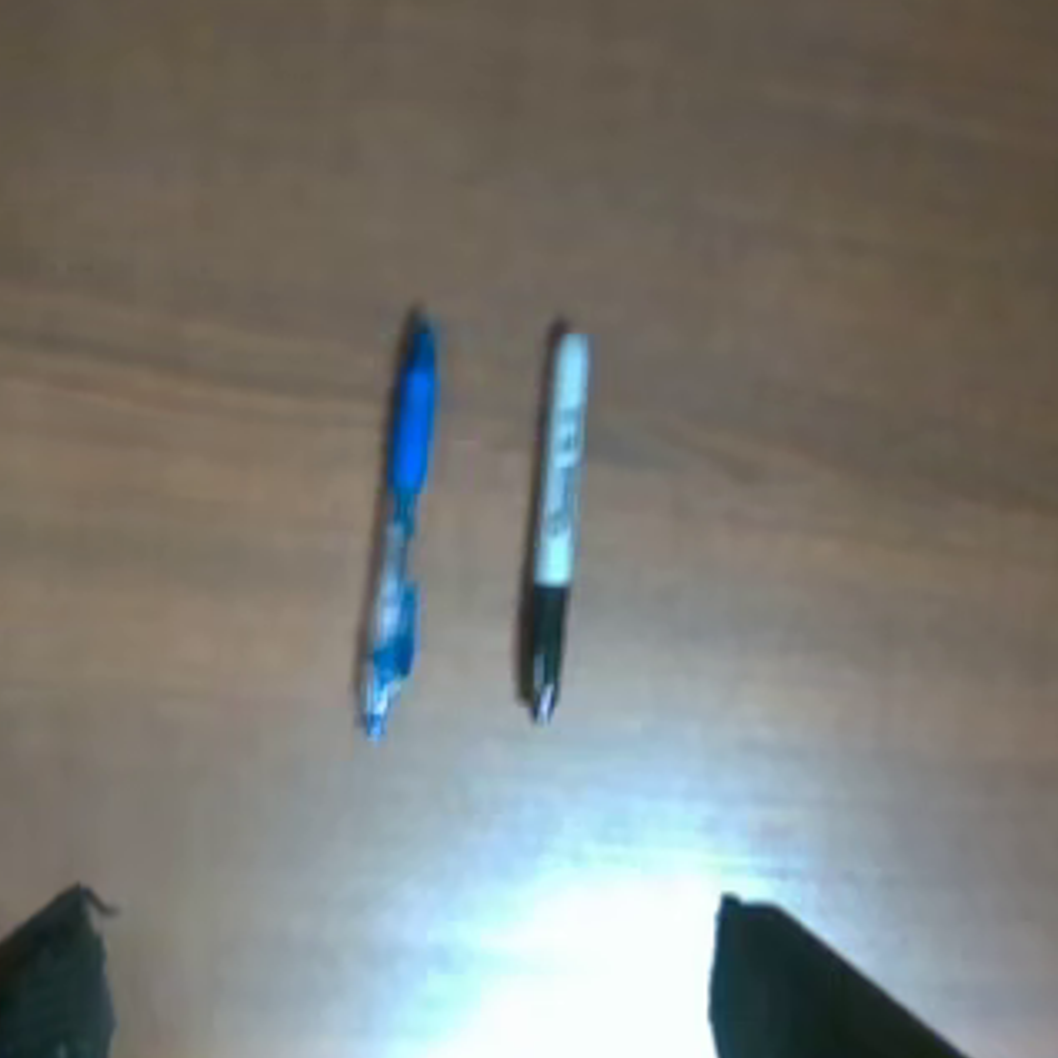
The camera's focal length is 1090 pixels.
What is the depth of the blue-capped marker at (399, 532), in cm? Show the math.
True size ≈ 14.7 cm
Edges: (382, 733), (418, 314)
Size in pixels = √((418 - 382)² + (733 - 314)²) = 421 px
Distance = focal length × true size / size in pixels = 1090 × 14.7 / 421 = 38.1 cm
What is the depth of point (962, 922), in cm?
44.5
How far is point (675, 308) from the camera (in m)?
0.385
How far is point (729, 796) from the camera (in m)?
0.417
